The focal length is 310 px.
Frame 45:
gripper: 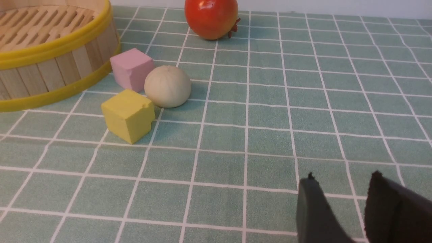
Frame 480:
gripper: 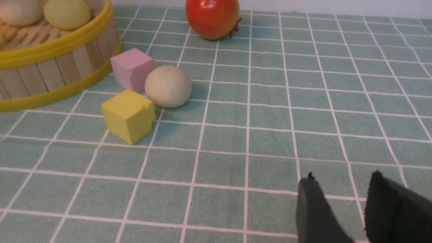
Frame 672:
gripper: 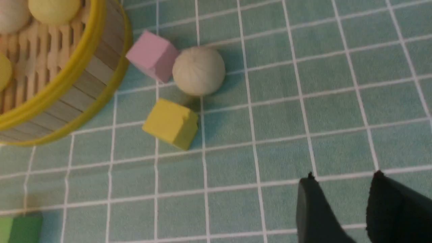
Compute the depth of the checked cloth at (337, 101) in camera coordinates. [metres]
0.277

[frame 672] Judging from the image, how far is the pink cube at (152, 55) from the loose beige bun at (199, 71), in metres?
0.057

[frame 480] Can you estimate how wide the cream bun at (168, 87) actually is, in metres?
0.052

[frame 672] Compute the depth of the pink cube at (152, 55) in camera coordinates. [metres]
0.305

